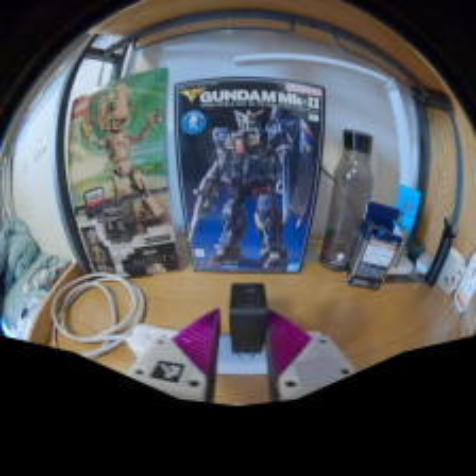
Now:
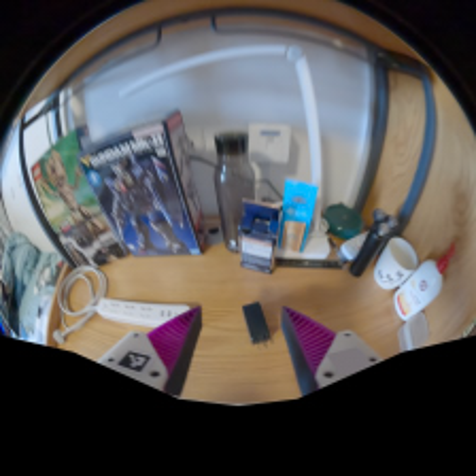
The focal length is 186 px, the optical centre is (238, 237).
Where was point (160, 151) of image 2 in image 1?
[312, 116]
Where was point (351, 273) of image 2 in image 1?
[427, 283]
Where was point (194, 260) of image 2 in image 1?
[288, 279]
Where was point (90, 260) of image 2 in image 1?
[118, 264]
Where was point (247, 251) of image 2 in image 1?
[368, 260]
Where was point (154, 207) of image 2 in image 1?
[274, 188]
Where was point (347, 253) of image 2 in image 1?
[422, 267]
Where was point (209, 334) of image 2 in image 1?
hidden
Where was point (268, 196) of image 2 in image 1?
hidden
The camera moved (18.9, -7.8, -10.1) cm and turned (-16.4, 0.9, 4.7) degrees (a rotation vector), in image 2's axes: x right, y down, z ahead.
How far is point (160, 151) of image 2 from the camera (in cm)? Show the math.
Match in image 1: (312, 116)
Lens distortion: too large to triangulate
Estimated depth ≈ 23.3 cm
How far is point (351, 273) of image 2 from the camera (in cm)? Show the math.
Match in image 1: (427, 283)
Lens distortion: too large to triangulate
Estimated depth ≈ 35.5 cm
